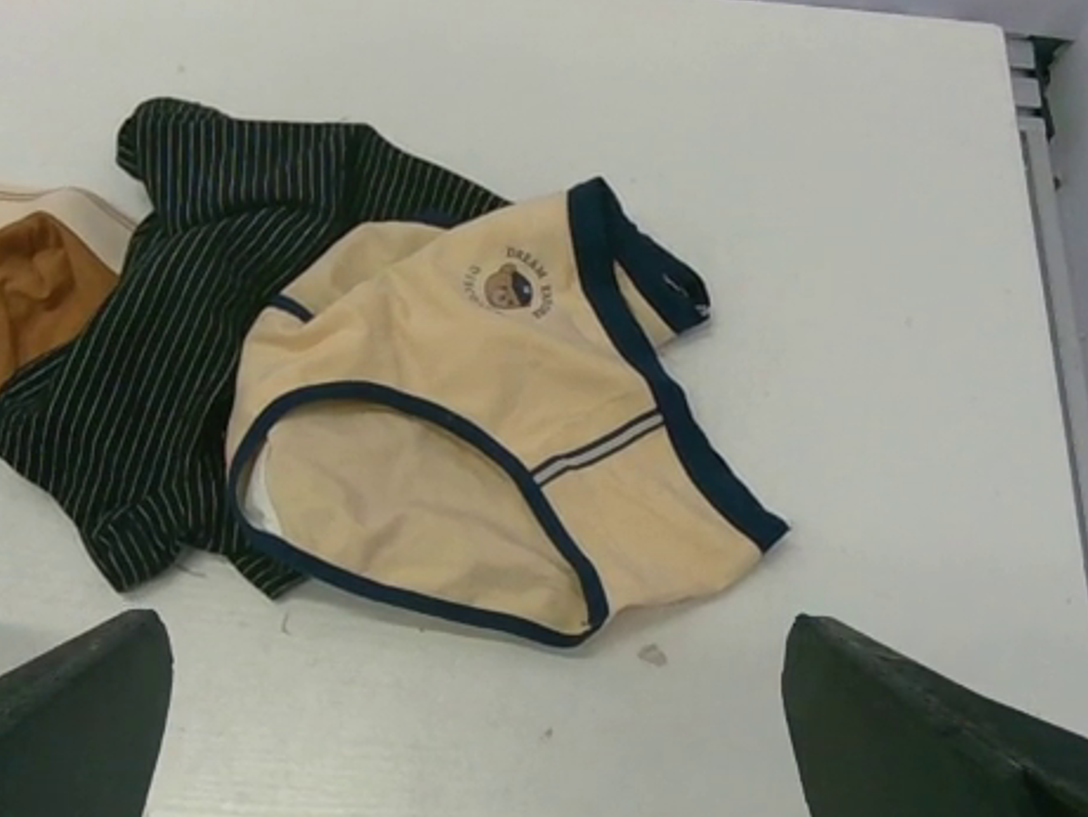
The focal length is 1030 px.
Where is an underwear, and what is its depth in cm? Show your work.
Position in the image: (477, 473)
Opposite edges: (242, 514), (662, 369)
Size in pixels = sqrt((662 - 242)^2 + (514 - 369)^2) = 444 px
Real size: about 18.4 cm
Distance from the camera = focal length * real size / size in pixels = 1030 * 18.4 / 444 = 42.7 cm
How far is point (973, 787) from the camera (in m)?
0.091
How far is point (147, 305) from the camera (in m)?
0.427
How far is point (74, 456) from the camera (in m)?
0.413
